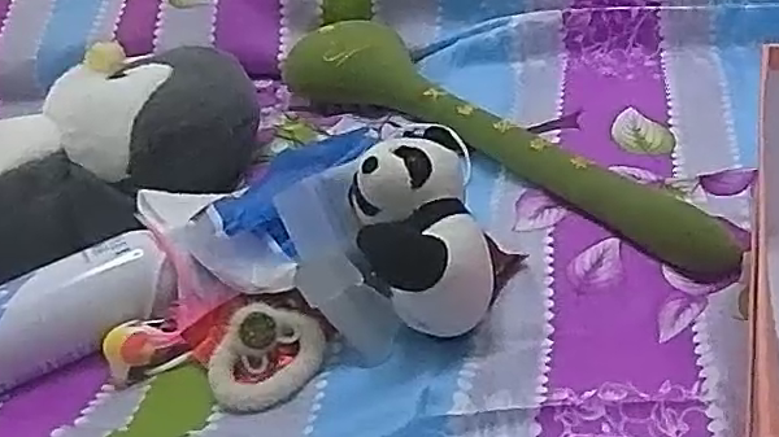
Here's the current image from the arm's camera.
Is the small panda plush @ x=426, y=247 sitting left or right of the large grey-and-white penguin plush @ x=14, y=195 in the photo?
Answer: Right.
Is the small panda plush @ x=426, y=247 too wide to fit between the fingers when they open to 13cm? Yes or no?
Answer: No.
